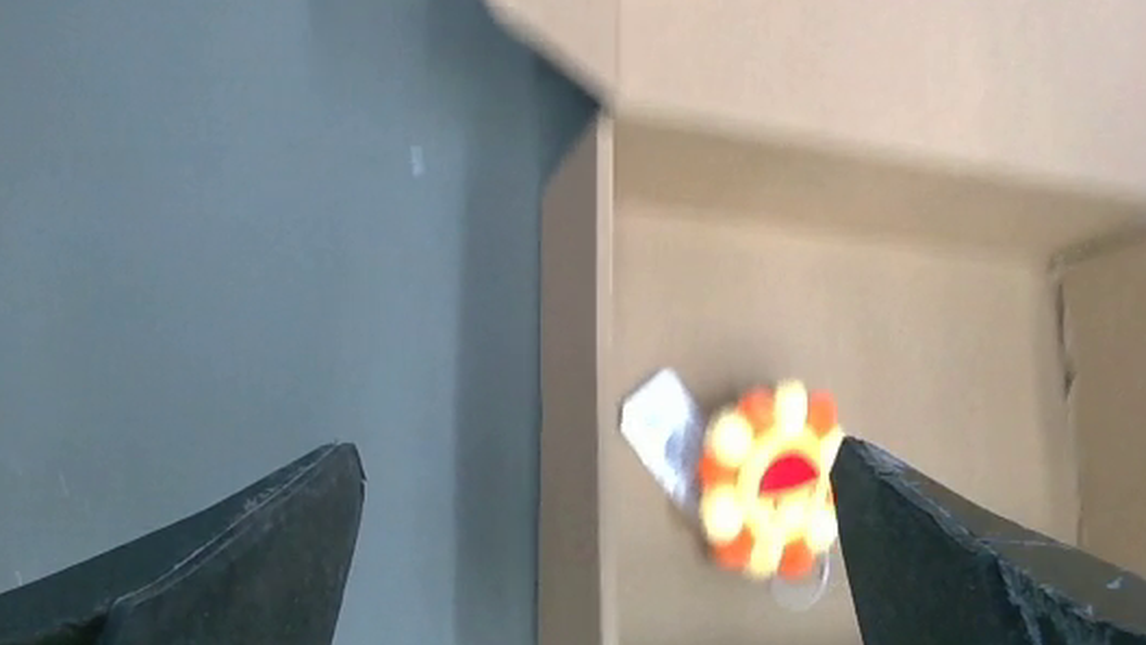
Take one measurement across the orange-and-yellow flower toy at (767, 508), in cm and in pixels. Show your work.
Real size ≈ 6.7 cm
Edge pixels: (763, 579), (775, 388)
Apparent size = √((775 - 763)² + (579 - 388)²) = 191 px
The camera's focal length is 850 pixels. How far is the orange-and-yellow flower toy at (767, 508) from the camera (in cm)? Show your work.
Distance from the camera = focal length · real size / apparent size = 850 · 6.7 / 191 = 29.8 cm
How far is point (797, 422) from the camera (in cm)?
29.8
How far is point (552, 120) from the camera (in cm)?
31.2
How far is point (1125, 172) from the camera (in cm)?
32.8
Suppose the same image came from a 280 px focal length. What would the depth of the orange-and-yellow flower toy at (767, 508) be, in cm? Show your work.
Distance from the camera = focal length · real size / apparent size = 280 · 6.7 / 191 = 9.8 cm
